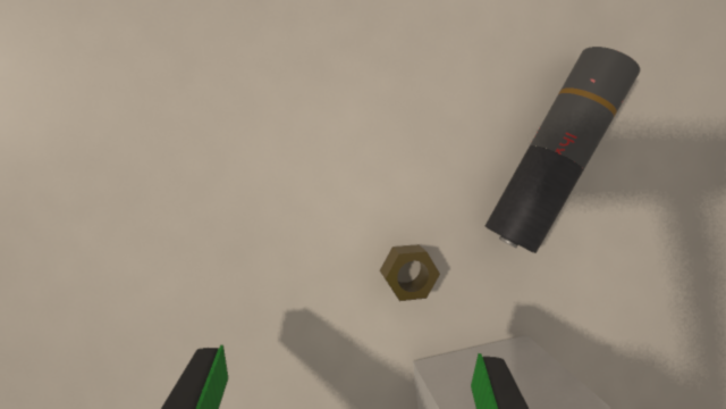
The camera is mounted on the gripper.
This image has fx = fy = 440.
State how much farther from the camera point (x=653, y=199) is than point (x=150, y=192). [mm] 34
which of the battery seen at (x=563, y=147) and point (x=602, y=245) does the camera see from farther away point (x=602, y=245)
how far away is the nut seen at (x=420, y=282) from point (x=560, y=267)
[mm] 56
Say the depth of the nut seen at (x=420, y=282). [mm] 146
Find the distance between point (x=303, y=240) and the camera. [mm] 141
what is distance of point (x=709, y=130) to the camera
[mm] 162
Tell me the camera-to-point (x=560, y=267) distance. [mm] 161
